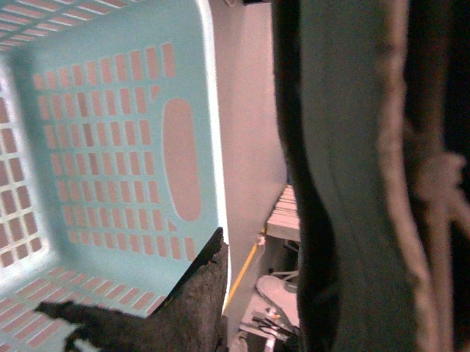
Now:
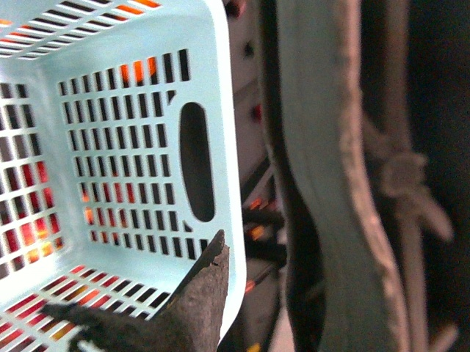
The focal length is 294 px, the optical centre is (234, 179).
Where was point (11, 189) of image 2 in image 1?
out of view
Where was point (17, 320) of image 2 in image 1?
out of view
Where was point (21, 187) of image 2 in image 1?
out of view
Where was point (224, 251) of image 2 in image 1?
on the gripper
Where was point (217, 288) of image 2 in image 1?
on the gripper
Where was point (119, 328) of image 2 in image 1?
on the gripper
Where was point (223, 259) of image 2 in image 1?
on the gripper
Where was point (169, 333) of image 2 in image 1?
on the gripper
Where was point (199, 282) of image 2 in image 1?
on the gripper
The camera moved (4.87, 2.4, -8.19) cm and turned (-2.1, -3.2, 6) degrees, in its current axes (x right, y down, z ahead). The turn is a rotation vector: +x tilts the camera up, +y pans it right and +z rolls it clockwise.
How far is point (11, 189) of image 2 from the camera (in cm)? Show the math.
Same point in image 1: out of view, so can't triangulate
Depth ~ 28.5 cm
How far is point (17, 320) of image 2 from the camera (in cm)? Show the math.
Same point in image 1: out of view, so can't triangulate
Depth ~ 25.8 cm
